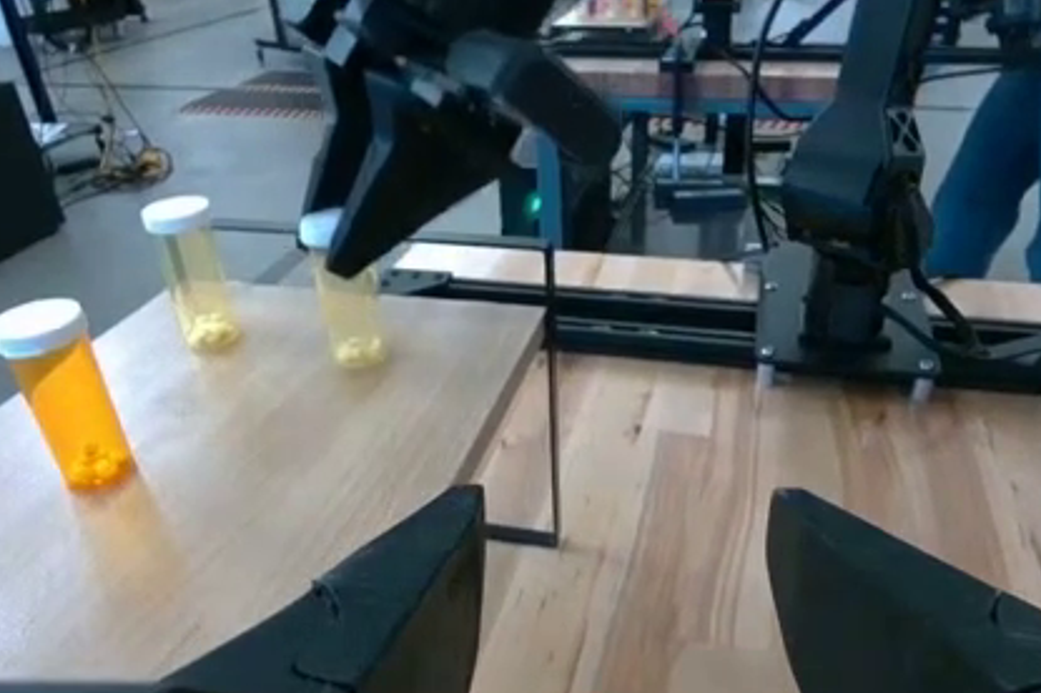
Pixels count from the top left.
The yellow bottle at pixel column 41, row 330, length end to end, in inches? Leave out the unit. 2.6
